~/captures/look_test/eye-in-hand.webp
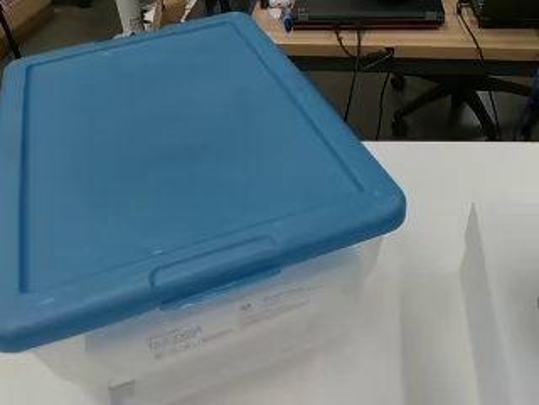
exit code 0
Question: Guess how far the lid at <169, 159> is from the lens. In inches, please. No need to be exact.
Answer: 18

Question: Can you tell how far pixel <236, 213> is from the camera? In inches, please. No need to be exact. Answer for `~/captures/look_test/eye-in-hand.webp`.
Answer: 16

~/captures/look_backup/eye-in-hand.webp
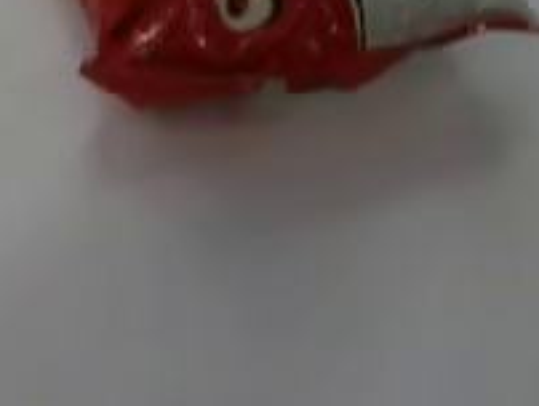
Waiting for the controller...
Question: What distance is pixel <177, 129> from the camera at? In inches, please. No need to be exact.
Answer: 12

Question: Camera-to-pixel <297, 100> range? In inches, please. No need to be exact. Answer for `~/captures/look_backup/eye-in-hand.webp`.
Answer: 12

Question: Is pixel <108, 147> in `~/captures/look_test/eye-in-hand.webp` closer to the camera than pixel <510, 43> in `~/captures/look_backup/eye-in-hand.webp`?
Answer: No

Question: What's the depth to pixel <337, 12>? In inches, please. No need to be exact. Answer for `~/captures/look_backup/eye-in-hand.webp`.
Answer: 11

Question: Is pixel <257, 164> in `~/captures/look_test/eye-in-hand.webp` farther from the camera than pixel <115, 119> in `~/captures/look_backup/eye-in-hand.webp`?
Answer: Yes

